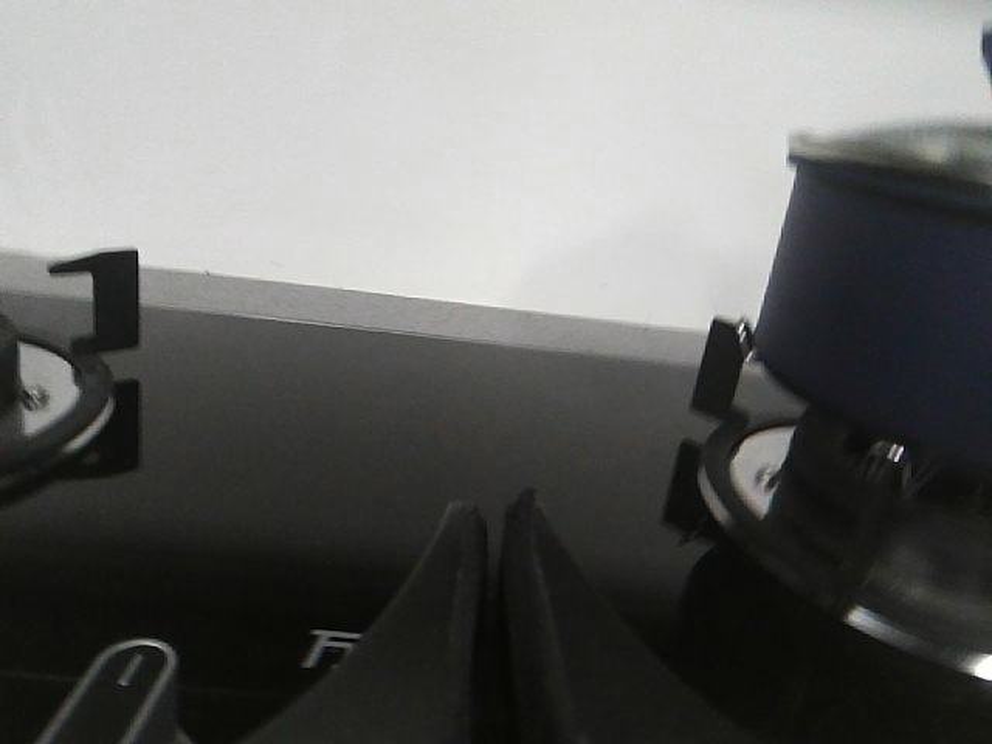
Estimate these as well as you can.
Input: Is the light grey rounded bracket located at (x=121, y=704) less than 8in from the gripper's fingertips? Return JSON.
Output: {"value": true}
